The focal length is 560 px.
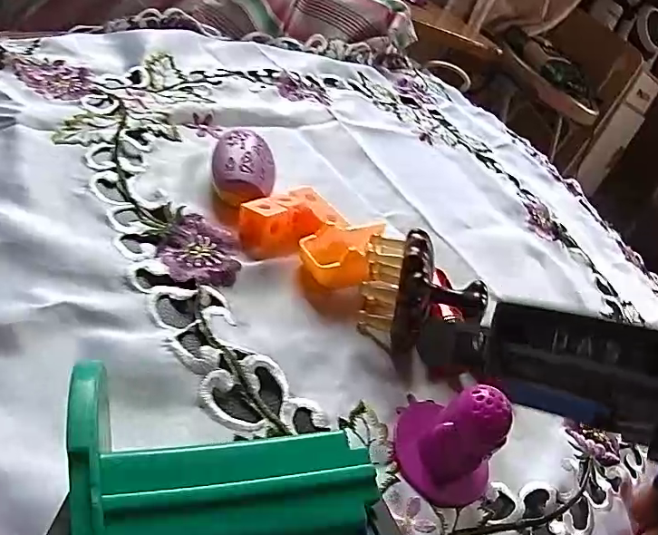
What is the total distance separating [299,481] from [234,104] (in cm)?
38.1

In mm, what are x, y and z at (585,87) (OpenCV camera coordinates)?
(889, -625, 1693)

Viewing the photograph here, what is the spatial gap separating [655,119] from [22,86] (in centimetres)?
250.3

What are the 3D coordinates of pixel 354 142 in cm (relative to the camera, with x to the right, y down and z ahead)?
(2.4, -10.7, 47.4)

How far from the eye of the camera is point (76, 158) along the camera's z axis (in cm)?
30.9

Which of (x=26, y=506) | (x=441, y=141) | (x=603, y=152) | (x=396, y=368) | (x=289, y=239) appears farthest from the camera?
(x=603, y=152)

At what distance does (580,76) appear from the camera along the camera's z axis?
5.539 ft

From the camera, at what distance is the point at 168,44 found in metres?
0.47

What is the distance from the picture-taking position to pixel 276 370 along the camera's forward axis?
247mm

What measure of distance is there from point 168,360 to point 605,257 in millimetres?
515

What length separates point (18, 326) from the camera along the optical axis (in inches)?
8.01

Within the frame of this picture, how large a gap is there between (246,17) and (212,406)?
0.50m

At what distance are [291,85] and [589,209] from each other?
0.41 metres

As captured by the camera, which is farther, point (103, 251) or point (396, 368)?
point (396, 368)

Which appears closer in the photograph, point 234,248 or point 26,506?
point 26,506

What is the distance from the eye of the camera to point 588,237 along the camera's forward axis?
0.59 metres

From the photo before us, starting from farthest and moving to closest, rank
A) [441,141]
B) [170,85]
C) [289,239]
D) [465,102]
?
[465,102], [441,141], [170,85], [289,239]

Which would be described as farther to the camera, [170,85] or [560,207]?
[560,207]

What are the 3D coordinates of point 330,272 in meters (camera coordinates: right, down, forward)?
(0.001, 0.003, 0.301)

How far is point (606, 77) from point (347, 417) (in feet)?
6.89

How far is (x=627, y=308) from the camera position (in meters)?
0.50

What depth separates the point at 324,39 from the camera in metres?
0.62

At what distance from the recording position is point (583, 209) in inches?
25.84
